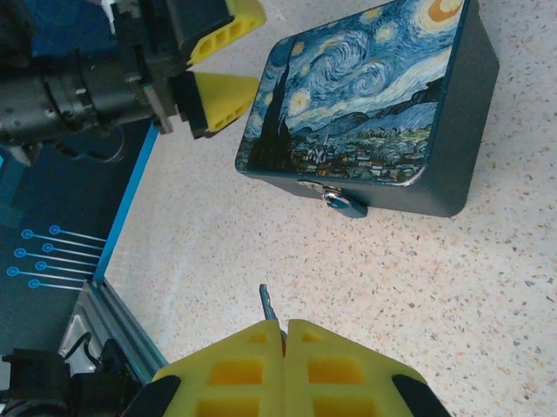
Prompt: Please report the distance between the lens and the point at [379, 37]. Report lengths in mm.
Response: 225mm

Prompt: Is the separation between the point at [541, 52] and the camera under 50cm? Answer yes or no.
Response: yes

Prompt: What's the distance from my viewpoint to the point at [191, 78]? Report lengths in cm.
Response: 31.0cm

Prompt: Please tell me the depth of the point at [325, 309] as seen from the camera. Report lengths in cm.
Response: 28.5cm

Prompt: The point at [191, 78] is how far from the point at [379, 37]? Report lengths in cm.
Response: 16.9cm

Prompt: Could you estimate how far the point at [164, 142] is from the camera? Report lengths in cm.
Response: 61.7cm

